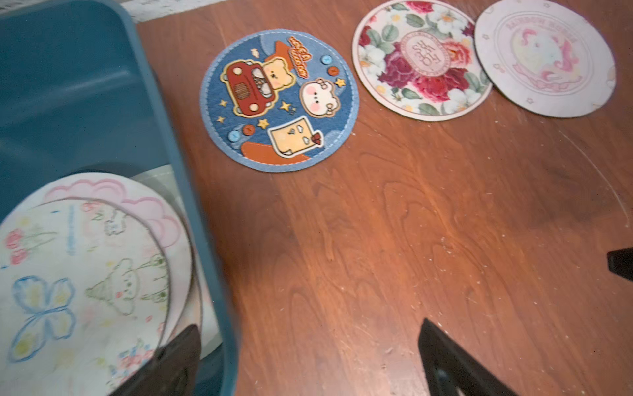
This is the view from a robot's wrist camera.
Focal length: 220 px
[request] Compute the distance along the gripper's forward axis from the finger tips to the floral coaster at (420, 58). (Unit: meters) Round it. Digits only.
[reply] 0.27
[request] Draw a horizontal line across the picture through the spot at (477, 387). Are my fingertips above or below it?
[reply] Above
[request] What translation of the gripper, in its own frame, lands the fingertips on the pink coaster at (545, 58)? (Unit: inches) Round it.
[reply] right by 12, up by 4, forward by 11
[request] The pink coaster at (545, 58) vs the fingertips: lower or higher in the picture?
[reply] Higher
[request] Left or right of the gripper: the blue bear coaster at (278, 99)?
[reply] left
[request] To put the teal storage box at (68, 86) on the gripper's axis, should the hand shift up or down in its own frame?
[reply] up
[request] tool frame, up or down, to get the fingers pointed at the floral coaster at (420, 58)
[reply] up
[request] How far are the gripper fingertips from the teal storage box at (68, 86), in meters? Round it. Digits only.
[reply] 0.35
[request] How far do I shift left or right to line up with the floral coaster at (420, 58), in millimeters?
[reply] right by 138
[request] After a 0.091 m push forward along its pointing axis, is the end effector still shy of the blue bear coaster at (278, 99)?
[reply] Yes
